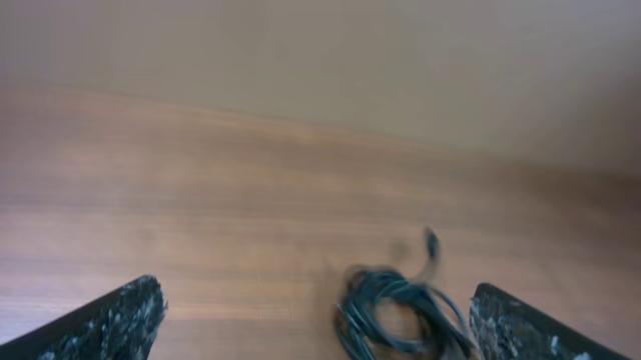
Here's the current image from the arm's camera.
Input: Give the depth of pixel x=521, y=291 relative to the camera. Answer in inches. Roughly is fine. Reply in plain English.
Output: The camera is 17in from pixel x=521, y=291.
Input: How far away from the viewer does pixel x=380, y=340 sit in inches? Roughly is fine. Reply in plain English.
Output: That's 12in.
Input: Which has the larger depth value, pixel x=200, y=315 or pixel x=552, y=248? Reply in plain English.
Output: The farther one is pixel x=552, y=248.
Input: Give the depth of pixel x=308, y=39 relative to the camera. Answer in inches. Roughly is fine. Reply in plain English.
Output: It's 21in away.
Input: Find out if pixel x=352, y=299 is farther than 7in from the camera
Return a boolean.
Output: True
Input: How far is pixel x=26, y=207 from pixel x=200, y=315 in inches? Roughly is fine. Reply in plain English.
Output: Just about 9in.
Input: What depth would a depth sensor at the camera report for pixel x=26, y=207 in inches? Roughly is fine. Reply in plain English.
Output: Around 14in.
